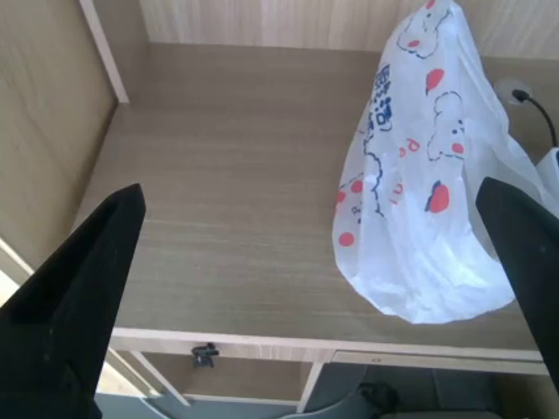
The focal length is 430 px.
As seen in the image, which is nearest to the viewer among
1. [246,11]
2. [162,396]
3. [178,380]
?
[246,11]

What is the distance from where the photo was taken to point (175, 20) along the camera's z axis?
2.176 ft

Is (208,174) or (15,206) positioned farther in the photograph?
(208,174)

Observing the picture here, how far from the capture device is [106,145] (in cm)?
57.0

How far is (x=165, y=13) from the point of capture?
0.655 m

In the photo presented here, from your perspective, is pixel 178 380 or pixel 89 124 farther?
pixel 178 380

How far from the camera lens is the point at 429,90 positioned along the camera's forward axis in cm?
44.4

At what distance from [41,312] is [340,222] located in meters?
0.415

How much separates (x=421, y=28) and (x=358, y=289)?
0.307 m

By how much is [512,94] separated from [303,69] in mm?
314

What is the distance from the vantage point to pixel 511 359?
1.475 ft

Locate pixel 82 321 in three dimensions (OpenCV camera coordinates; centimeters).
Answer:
(-4.1, 2.3, 8.8)

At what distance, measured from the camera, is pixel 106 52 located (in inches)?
21.52

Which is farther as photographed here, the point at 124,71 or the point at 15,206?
the point at 124,71

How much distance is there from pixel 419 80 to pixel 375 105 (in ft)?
0.178

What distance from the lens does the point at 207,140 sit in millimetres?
583

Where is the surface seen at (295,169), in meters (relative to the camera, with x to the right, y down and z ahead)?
(0.019, -0.051, 0.561)

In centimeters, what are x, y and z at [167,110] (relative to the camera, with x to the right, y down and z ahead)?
(-16.1, -14.0, 61.3)

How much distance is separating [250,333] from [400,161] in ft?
0.751

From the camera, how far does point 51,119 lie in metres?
0.476

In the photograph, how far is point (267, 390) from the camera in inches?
38.29

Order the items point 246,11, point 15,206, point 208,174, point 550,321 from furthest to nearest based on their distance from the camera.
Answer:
point 246,11
point 208,174
point 15,206
point 550,321

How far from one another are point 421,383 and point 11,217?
3.316 feet
